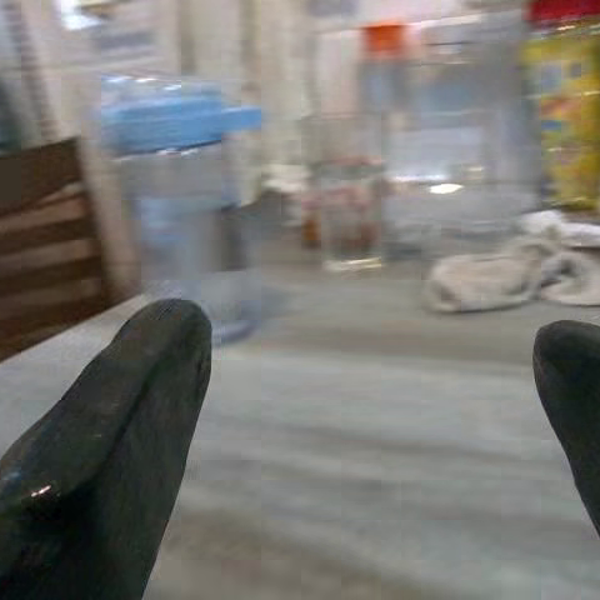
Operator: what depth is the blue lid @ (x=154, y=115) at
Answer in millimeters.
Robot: About 319 millimeters.
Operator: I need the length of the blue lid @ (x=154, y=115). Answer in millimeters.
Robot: About 102 millimeters.
